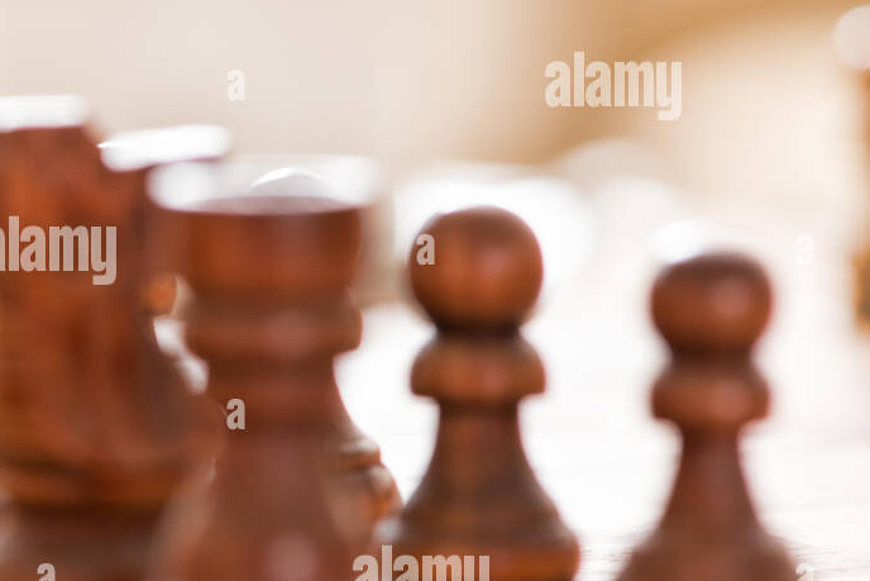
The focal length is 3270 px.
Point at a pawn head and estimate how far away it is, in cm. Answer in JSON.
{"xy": [476, 268], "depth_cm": 33.4}
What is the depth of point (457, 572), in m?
0.333
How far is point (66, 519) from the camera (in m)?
0.320
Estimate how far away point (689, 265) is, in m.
0.320
